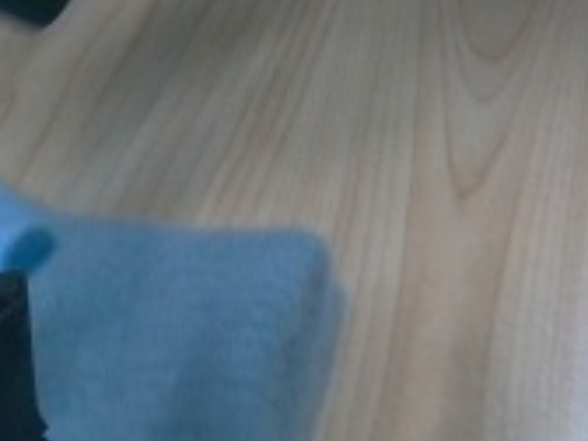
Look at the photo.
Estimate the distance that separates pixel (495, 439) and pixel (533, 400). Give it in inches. 0.4 inches.
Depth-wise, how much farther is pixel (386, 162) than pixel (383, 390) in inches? 1.4 inches.
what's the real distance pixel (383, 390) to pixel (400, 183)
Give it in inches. 2.1 inches.
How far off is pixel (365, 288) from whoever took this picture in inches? 6.6 inches.
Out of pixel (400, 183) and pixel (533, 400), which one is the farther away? Pixel (400, 183).
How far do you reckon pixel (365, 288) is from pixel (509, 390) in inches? 1.5 inches.
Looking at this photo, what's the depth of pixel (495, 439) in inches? 5.7 inches.
